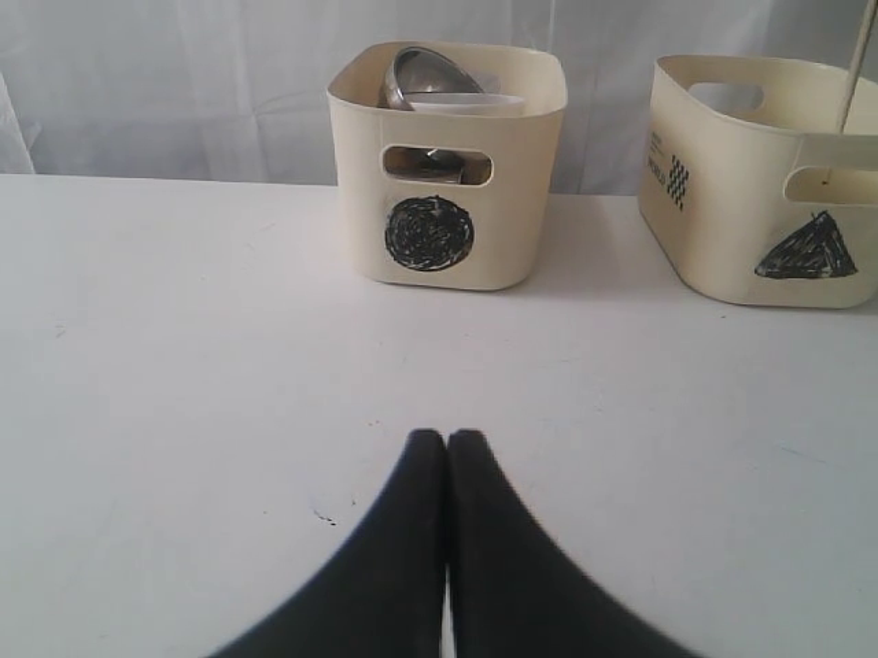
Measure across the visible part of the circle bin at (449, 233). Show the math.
Actual span ≈ 15.6 cm
Edge pixels: (336, 158), (550, 171)
Apparent span = √((550 − 336)² + (171 − 158)²) = 214 px
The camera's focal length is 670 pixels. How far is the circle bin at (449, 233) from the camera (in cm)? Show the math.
Distance = focal length × actual span ÷ apparent span = 670 × 15.6 ÷ 214 = 48.8 cm
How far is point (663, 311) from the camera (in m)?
0.52
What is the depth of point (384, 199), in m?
0.49
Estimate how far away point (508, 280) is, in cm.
53.4
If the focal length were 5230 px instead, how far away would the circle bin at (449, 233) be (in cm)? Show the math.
Distance = focal length × actual span ÷ apparent span = 5230 × 15.6 ÷ 214 = 381.3 cm
